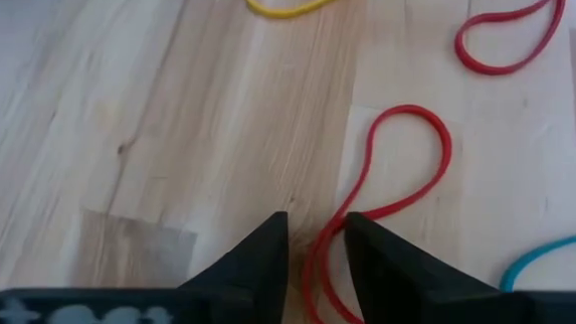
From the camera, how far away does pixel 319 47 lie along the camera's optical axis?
4.85 inches

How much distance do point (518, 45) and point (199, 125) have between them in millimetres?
124

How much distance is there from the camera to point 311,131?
0.114 meters

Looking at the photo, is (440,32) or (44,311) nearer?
(44,311)

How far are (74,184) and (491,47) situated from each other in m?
0.158

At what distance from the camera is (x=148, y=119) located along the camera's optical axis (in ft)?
0.376

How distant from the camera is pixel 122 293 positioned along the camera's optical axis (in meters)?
0.036

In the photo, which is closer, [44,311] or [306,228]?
[44,311]

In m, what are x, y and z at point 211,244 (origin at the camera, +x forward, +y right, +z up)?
(0.102, -0.024, -0.026)

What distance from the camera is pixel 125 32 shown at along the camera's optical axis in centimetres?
12.5

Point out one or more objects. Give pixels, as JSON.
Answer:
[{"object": "red band", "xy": [408, 178]}]

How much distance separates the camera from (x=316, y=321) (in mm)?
96

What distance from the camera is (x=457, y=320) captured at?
0.048 meters

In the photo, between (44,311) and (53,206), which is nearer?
(44,311)

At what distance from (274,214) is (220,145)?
0.030 m

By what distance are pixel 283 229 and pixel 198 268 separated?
3.1 centimetres

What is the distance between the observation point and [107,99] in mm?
117

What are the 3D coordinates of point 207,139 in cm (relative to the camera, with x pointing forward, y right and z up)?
(11.3, -2.8, 0.8)
